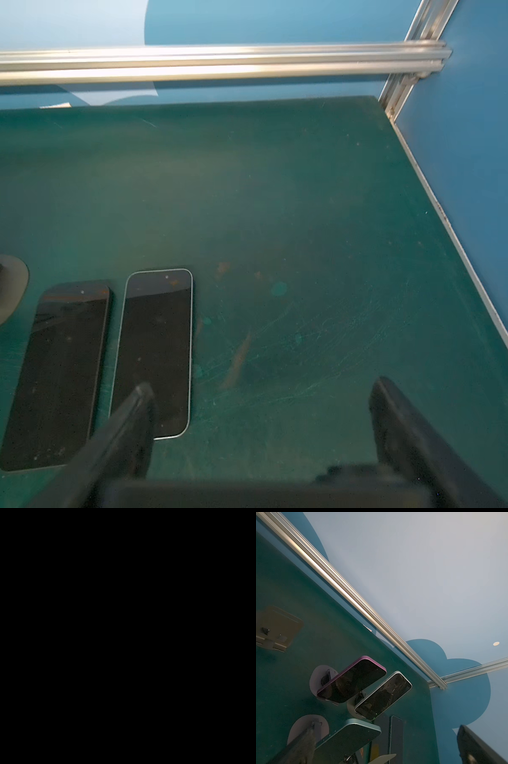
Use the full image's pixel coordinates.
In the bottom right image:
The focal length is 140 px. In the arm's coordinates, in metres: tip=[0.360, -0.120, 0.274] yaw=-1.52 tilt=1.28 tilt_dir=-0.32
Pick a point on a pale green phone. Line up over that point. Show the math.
Pale green phone: at (383, 695)
Where the gripper would land: (257, 753)
Offset right in the picture ~ 0.173 m
Offset up in the picture ~ 0.109 m
Picture right, in the arm's axes = (cos(yaw), sin(yaw)) = (cos(-1.52), sin(-1.52)) = (0.051, -0.999)
Picture up, in the arm's axes = (-sin(yaw), cos(yaw)) = (0.999, 0.051)
Move = offset right * picture right + offset up * picture up = 0.173 * (0.051, -0.999) + 0.109 * (0.999, 0.051) = (0.118, -0.167) m
New position = tip + move = (0.360, -0.120) + (0.118, -0.167) = (0.478, -0.287) m
Distance to move = sqrt(0.118**2 + (-0.167)**2) = 0.204 m
Lined up to begin with (within 0.02 m)? 0.204 >= 0.02, so no
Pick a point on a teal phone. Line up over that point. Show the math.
Teal phone: at (353, 732)
Where the gripper would land: (257, 753)
Offset right in the picture ~ 0.064 m
Offset up in the picture ~ 0.020 m
Picture right, in the arm's axes = (cos(yaw), sin(yaw)) = (cos(-1.52), sin(-1.52)) = (0.051, -0.999)
Picture up, in the arm's axes = (-sin(yaw), cos(yaw)) = (0.999, 0.051)
Move = offset right * picture right + offset up * picture up = 0.064 * (0.051, -0.999) + 0.020 * (0.999, 0.051) = (0.023, -0.063) m
New position = tip + move = (0.360, -0.120) + (0.023, -0.063) = (0.383, -0.183) m
Distance to move = sqrt(0.023**2 + (-0.063)**2) = 0.067 m
Lined up to begin with (within 0.02 m)? 0.067 >= 0.02, so no
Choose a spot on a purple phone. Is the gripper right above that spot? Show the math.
Purple phone: at (353, 682)
Where the gripper would land: (257, 753)
Offset right in the picture ~ 0.081 m
Offset up in the picture ~ 0.108 m
Picture right, in the arm's axes = (cos(yaw), sin(yaw)) = (cos(-1.52), sin(-1.52)) = (0.051, -0.999)
Picture up, in the arm's axes = (-sin(yaw), cos(yaw)) = (0.999, 0.051)
Move = offset right * picture right + offset up * picture up = 0.081 * (0.051, -0.999) + 0.108 * (0.999, 0.051) = (0.112, -0.075) m
New position = tip + move = (0.360, -0.120) + (0.112, -0.075) = (0.472, -0.195) m
Distance to move = sqrt(0.112**2 + (-0.075)**2) = 0.135 m
Lined up (within 0.02 m)? 0.135 >= 0.02, so no
